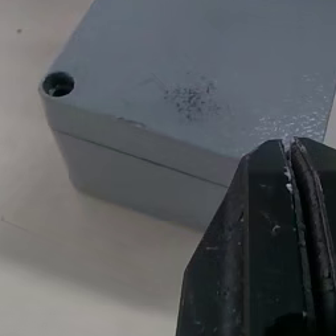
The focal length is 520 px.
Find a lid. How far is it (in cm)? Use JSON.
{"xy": [198, 49], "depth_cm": 13.6}
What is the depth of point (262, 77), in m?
0.128
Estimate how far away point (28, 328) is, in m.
0.135
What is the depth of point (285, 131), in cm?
11.8
